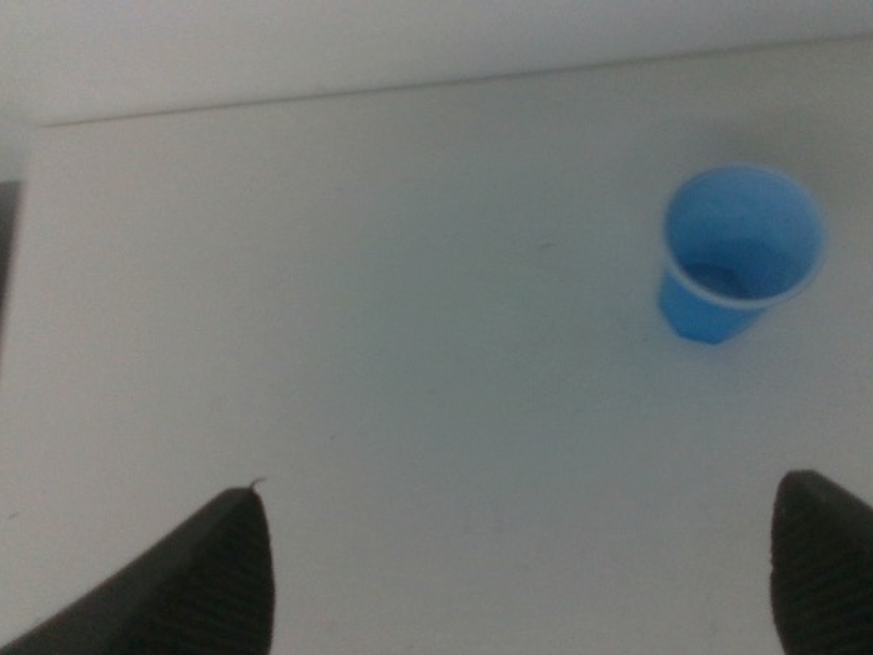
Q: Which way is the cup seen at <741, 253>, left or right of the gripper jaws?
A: right
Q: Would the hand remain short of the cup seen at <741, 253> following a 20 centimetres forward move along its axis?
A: yes
